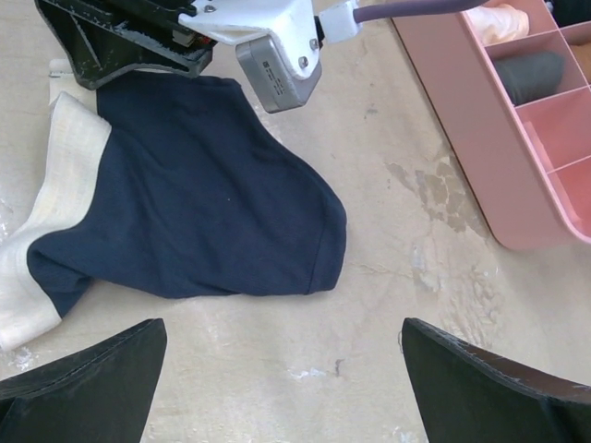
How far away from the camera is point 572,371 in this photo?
364 mm

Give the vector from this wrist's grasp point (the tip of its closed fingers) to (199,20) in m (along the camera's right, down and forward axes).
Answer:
(-0.043, -0.137, 0.052)

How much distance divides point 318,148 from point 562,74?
0.237m

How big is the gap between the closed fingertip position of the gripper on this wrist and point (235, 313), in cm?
16.2

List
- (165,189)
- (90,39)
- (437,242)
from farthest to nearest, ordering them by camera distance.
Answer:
(437,242) → (165,189) → (90,39)

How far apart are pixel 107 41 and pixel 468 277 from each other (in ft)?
1.100

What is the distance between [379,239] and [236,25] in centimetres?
21.4

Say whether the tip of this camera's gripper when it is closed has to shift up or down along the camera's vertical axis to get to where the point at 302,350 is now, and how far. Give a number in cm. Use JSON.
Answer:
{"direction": "down", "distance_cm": 6.1}

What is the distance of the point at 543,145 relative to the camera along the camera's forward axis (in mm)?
418

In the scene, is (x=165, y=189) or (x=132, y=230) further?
(x=165, y=189)

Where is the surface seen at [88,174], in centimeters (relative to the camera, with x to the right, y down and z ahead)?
(-13.5, -3.0, 25.7)

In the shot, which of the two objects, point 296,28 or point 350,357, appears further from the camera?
point 350,357

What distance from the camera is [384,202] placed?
1.168 feet

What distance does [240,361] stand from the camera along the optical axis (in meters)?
0.292

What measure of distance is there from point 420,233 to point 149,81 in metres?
0.259

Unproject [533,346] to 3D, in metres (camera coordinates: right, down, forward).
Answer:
(0.214, 0.113, 0.360)

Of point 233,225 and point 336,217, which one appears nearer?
point 233,225

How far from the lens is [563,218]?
29.6 cm

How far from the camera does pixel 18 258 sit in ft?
0.731

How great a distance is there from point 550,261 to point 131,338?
40.3cm

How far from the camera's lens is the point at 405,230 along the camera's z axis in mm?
355

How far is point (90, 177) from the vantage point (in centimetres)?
25.7

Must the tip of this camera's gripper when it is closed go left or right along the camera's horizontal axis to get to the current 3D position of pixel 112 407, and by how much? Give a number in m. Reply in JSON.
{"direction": "left", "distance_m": 0.041}

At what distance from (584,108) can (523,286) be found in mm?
173

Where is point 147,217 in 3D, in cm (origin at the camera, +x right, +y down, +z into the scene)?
(-11.0, -0.3, 29.4)

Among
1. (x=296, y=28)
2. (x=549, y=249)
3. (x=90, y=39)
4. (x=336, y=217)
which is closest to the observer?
(x=296, y=28)

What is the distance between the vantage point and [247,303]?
0.304 m
